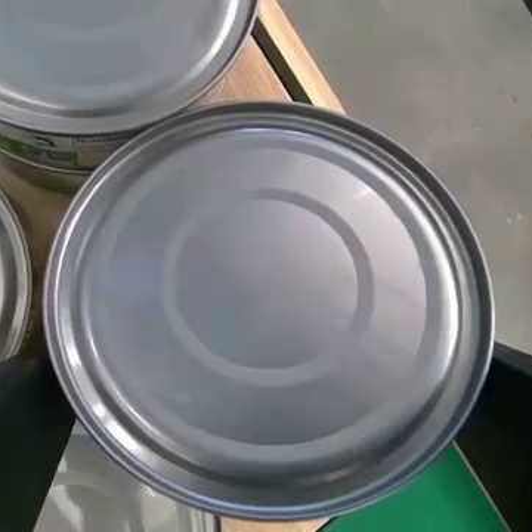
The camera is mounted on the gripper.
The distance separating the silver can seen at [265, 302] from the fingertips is 0.7 inches.
